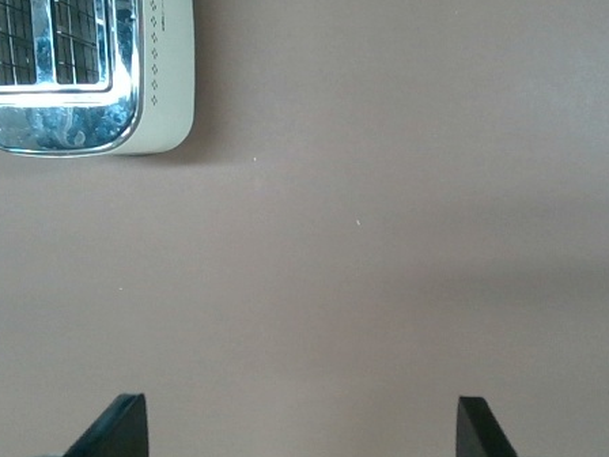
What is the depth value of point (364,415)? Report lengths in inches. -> It's about 26in away.
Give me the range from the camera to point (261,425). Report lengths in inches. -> That's 26in.
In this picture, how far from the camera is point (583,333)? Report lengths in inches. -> Close to 24in.
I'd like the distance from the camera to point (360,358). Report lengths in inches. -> Its depth is about 25in.
